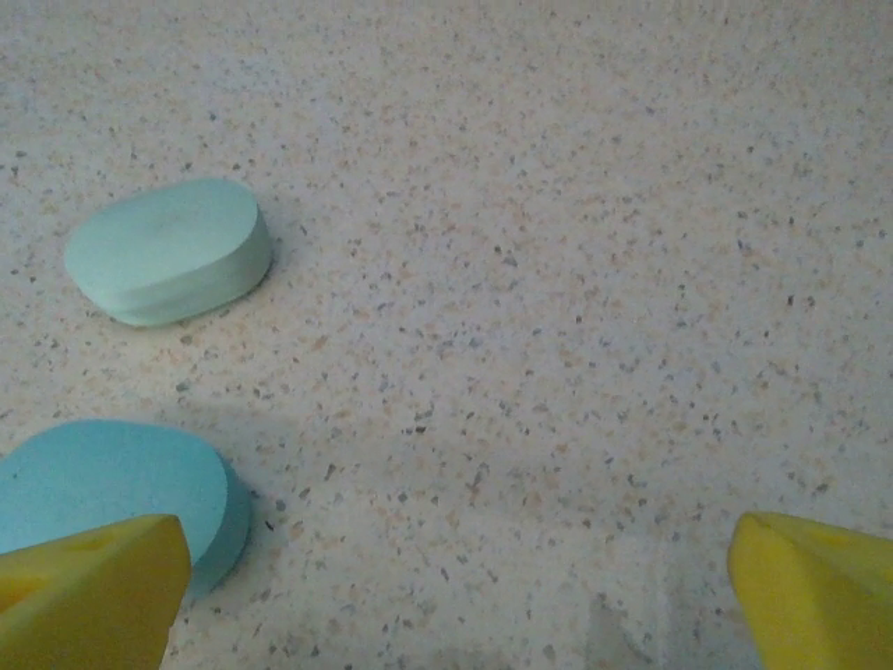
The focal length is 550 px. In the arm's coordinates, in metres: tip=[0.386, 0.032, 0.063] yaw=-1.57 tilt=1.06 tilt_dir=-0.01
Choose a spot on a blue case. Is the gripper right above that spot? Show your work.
Blue case: pixel (126, 480)
Going straight down, the gripper lands at: (453, 594)
Error right in the picture ≈ -0.075 m
Error up in the picture ≈ 0.020 m
Picture right, in the arm's axes = (cos(yaw), sin(yaw)) = (cos(-1.57), sin(-1.57)) = (0.001, -1.000)
Picture up, in the arm's axes = (-sin(yaw), cos(yaw)) = (1.000, 0.001)
Move = error right * picture right + error up * picture up = -0.075 * (0.001, -1.000) + 0.020 * (1.000, 0.001) = (0.020, 0.075) m
New position = tip + move = (0.386, 0.032) + (0.020, 0.075) = (0.406, 0.107) m
Length of the move = sqrt(0.020^2 + 0.075^2) = 0.078 m
Lined up (within 0.02 m)? 0.078 >= 0.02, so no
